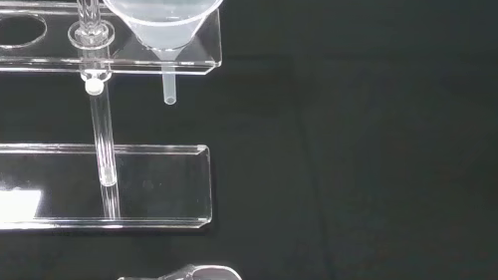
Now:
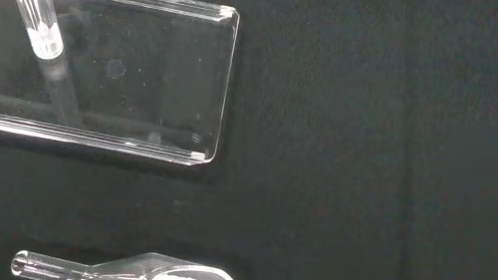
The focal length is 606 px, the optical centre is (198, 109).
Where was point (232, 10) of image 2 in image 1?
[204, 146]
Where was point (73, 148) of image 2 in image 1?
[132, 230]
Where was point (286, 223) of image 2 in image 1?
[259, 246]
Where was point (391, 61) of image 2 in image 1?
[298, 156]
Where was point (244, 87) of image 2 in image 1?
[220, 183]
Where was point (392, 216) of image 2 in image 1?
[316, 232]
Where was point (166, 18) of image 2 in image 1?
[169, 157]
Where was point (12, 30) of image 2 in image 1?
[85, 177]
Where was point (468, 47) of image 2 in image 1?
[338, 143]
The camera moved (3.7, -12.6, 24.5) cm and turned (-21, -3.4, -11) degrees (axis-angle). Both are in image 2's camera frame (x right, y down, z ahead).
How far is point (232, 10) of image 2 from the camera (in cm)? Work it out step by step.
Same point in image 1: (204, 146)
Lens distortion: small
Without the rotation = (204, 146) rotated by (21, 3.4, 11) degrees = (256, -77)
Parallax in y = -77 − 10 = -87 px
Pixels from centre = -77 − 109 = -186 px
Depth = (focal length × move down − pixels from centre × move ahead) / parallax = (606 × (-12.6) − (-186) × 24.5) / (-87) = (-7635.6 − (-4557)) / (-87) = -3078.6 / (-87) = 35.4 cm
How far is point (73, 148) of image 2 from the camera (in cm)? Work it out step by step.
Same point in image 1: (132, 230)
Lens distortion: small
Without the rotation = (132, 230) rotated by (21, 3.4, 11) degrees = (168, -5)
Parallax in y = -5 − 148 = -153 px
Pixels from centre = -5 − 109 = -114 px
Depth = (focal length × move down − pixels from centre × move ahead) / parallax = (606 × (-12.6) − (-114) × 24.5) / (-153) = (-7635.6 − (-2793)) / (-153) = -4842.6 / (-153) = 31.7 cm
